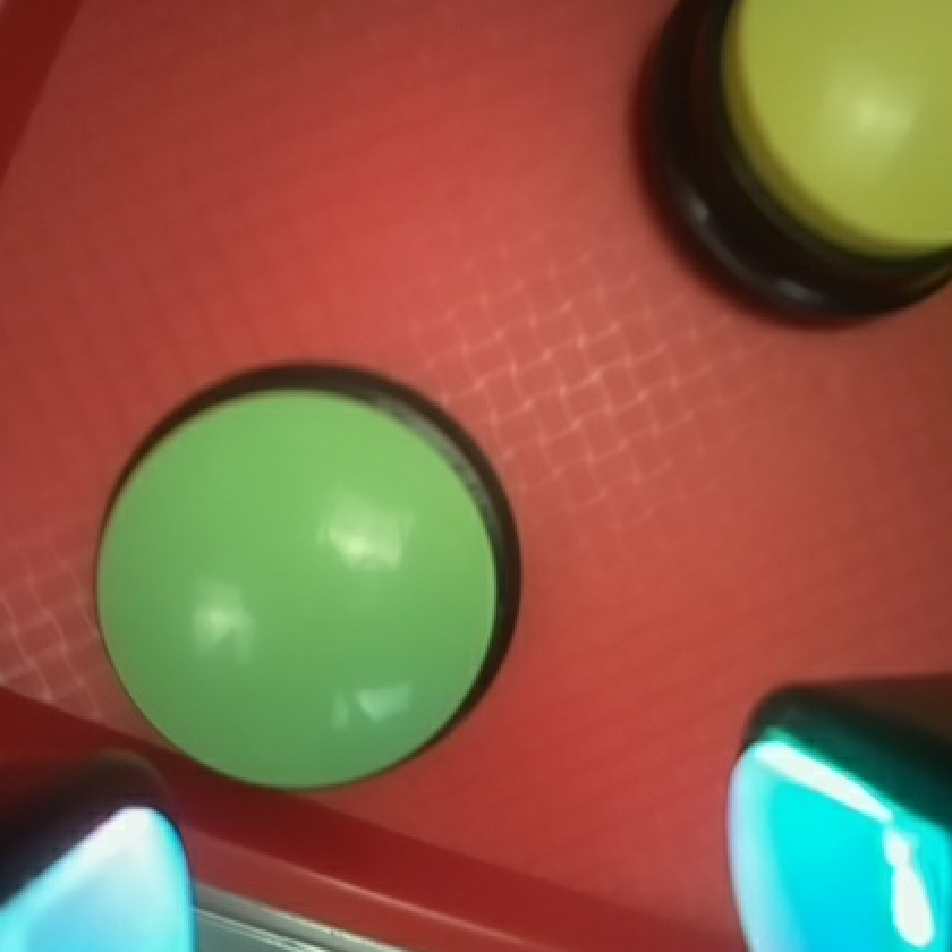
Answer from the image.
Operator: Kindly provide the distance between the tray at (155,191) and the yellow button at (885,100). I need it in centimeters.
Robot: 14 centimeters
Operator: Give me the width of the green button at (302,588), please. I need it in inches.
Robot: 3 inches
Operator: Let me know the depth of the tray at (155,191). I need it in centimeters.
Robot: 15 centimeters
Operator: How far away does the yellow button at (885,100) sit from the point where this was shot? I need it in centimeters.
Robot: 13 centimeters
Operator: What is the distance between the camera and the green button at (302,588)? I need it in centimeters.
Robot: 13 centimeters
